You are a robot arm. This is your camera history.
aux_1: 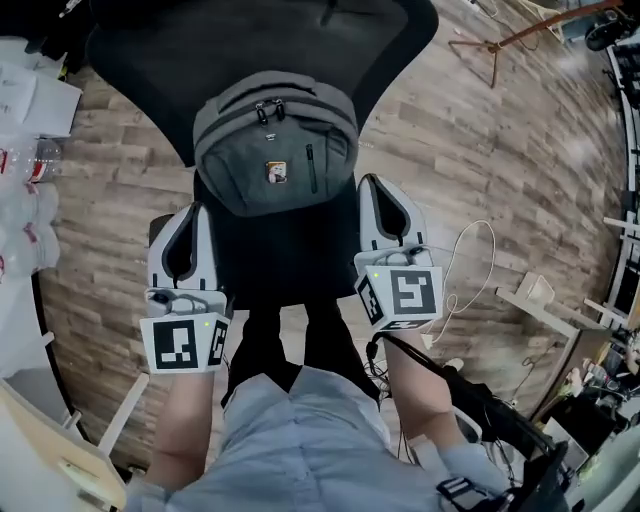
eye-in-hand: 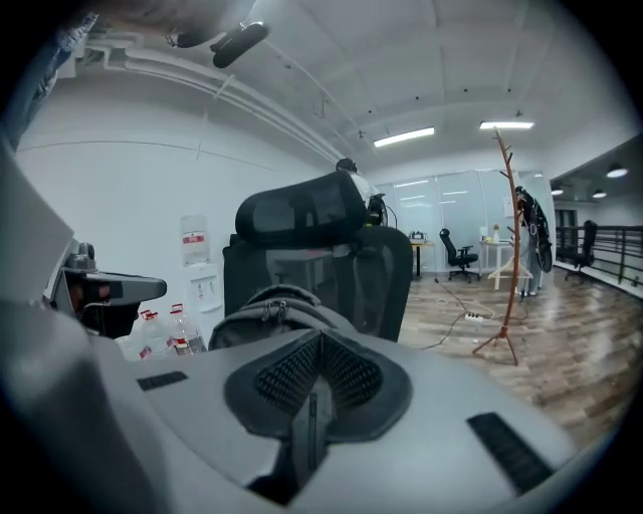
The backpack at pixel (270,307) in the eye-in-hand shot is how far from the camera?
Estimated at 0.24 metres.
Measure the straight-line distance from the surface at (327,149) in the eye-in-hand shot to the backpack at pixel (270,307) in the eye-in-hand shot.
It's about 3.06 metres.
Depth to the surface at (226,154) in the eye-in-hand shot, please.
The depth is 1.46 metres.
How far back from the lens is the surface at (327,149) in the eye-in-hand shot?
Estimated at 2.46 metres.
